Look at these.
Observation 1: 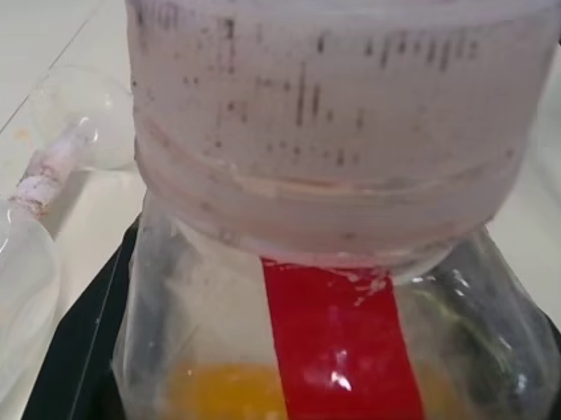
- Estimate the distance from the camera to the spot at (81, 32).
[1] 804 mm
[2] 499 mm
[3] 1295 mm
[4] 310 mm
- 2
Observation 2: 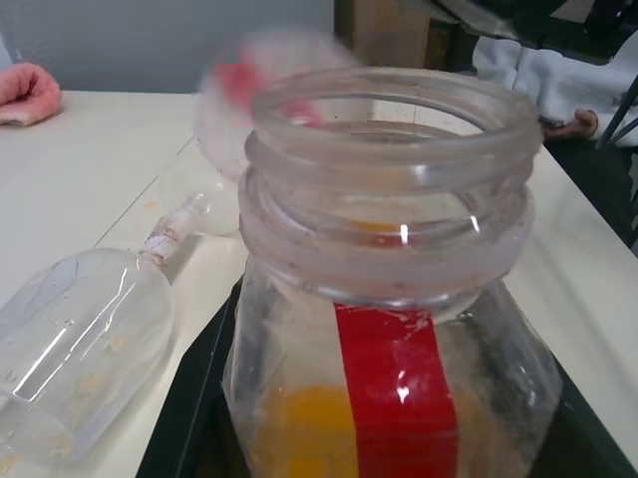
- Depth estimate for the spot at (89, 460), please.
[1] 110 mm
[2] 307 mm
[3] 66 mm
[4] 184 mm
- 4
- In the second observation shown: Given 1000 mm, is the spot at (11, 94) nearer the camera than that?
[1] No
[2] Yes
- 2
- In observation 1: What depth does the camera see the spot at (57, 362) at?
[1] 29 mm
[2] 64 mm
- 2
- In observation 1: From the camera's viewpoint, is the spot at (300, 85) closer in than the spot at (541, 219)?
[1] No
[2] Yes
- 2
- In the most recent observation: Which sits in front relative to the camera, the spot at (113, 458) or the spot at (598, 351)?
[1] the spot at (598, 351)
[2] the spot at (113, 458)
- 2
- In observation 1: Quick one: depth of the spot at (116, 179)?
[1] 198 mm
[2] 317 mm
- 2
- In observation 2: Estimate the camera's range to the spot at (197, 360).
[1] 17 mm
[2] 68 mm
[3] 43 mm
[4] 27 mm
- 2
